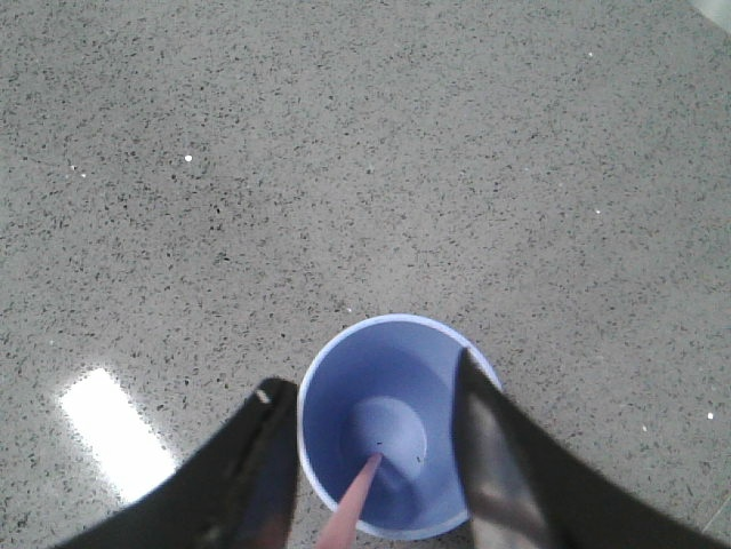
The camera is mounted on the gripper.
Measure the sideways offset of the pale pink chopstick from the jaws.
Left 0.009 m.
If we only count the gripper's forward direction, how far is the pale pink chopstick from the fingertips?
0.020 m.
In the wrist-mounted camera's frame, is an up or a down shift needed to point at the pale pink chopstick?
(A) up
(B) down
B
